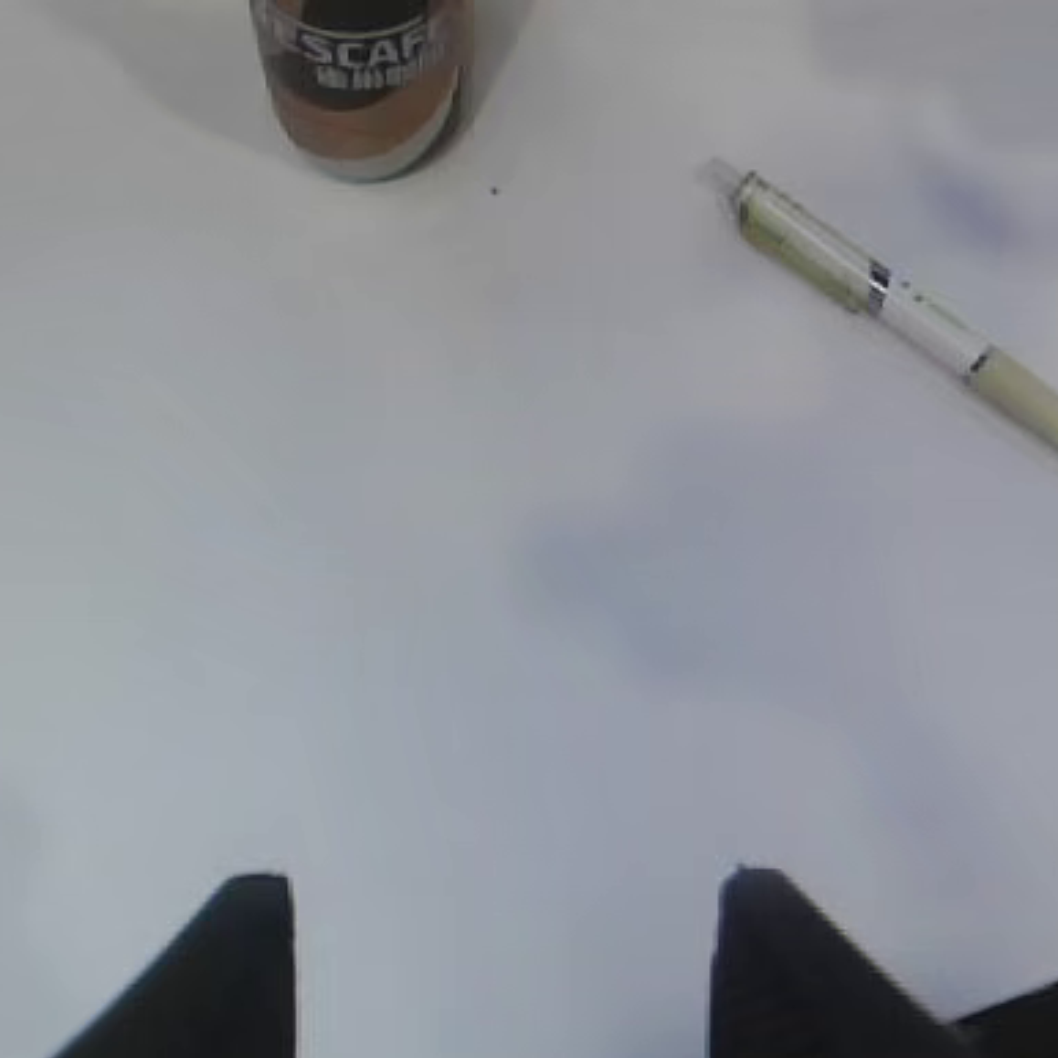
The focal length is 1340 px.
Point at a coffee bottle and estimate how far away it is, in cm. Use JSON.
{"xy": [365, 69], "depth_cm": 33.7}
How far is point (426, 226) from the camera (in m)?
0.39
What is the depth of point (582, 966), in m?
0.34
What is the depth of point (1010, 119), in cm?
39.4
